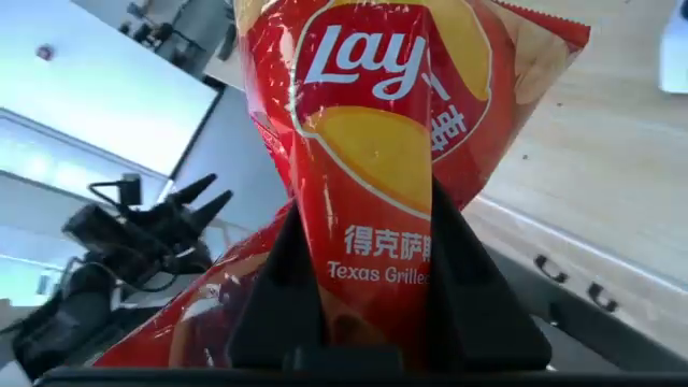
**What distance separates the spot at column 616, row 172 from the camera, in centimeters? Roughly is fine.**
25 cm

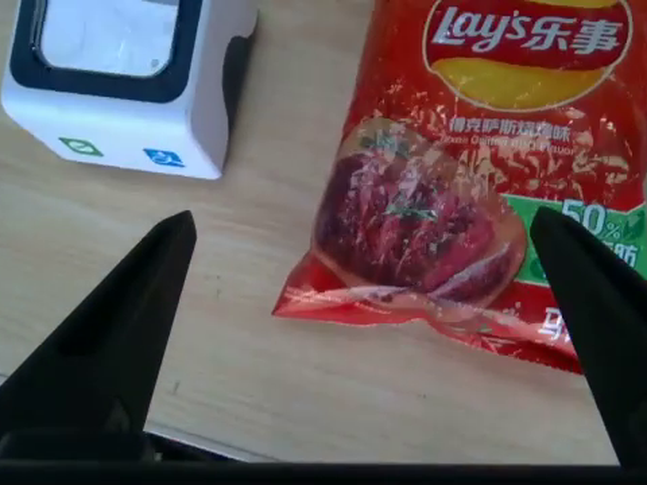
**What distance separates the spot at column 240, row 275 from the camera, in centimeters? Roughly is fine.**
24 cm

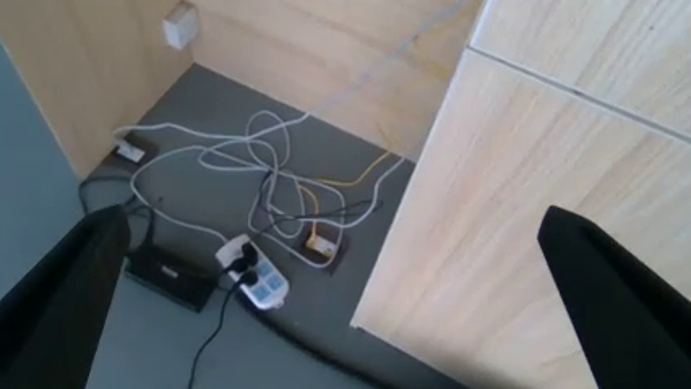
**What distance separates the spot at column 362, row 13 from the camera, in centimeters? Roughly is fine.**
106 cm

